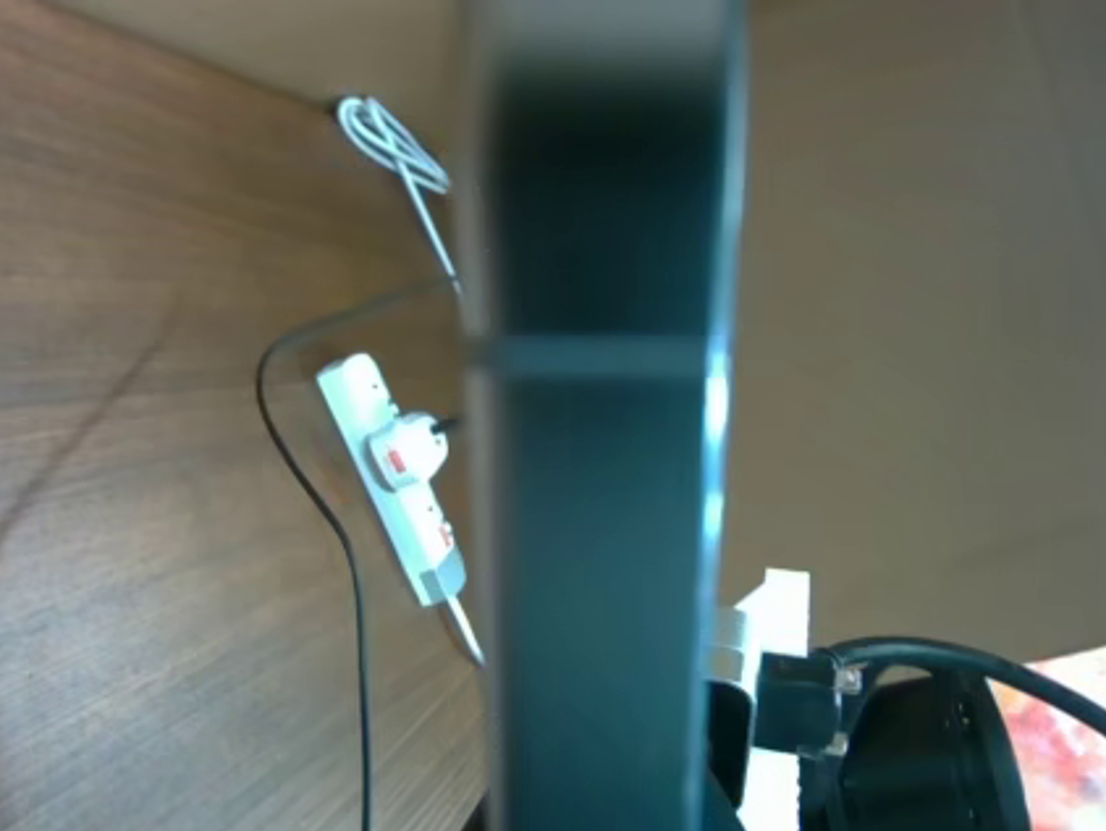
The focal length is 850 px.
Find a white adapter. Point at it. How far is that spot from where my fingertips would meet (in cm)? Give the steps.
Where the fingertips would meet: pixel (608, 775), depth ≈ 9.5 cm
White adapter: pixel (397, 446), depth ≈ 63.2 cm
Forward = object depth - fingertip depth = 63.2 - 9.5 = 53.7 cm
Right of the fingertips ≈ -16.2 cm
Down from the fingertips ≈ -5.4 cm
Straight-line distance = √(forward² + right² + down²) = √(53.7² + (-16.2)² + (-5.4)²) = 56.3 cm
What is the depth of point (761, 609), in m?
0.196
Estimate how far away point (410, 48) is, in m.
0.720
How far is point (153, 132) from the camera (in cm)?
53.9
